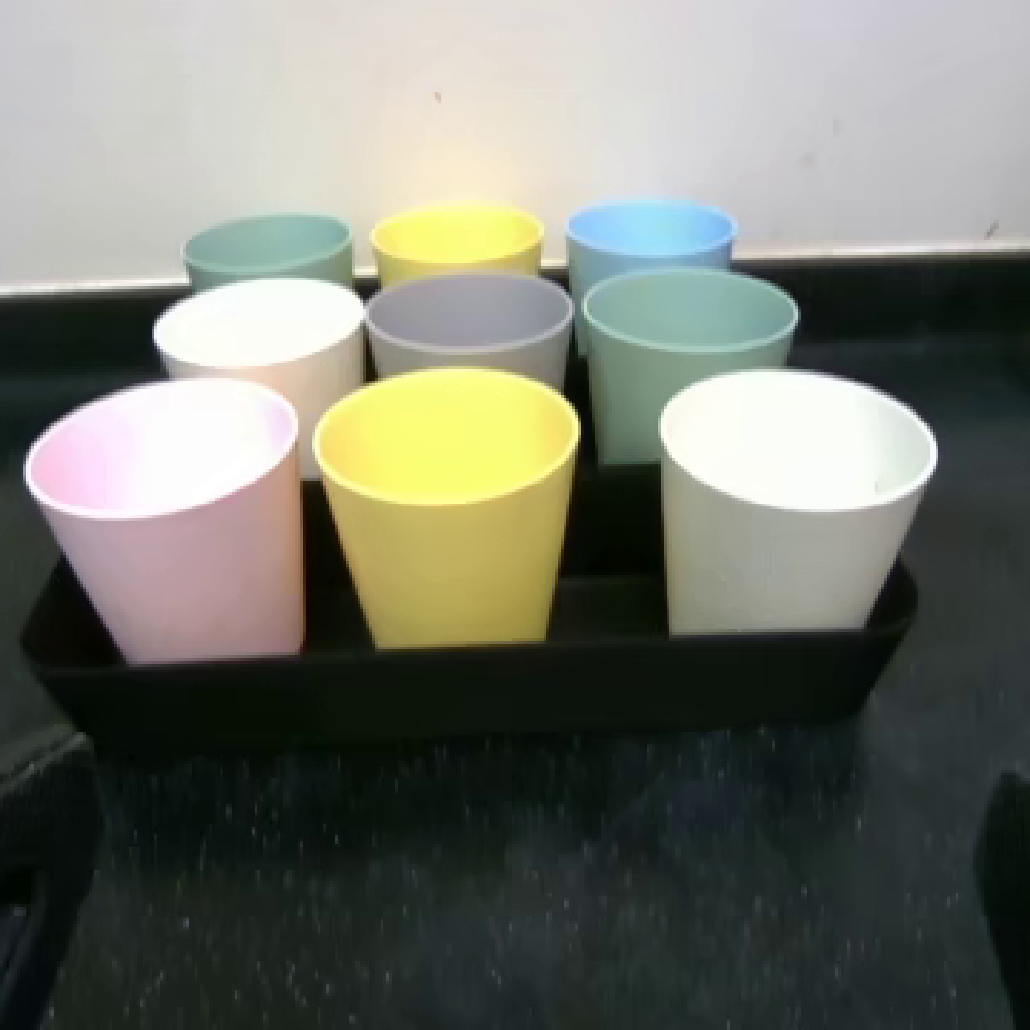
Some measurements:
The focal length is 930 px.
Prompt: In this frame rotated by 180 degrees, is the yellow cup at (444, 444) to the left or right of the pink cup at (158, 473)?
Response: left

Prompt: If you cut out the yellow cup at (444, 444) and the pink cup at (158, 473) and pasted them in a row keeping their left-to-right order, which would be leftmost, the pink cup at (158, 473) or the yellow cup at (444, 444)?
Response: the pink cup

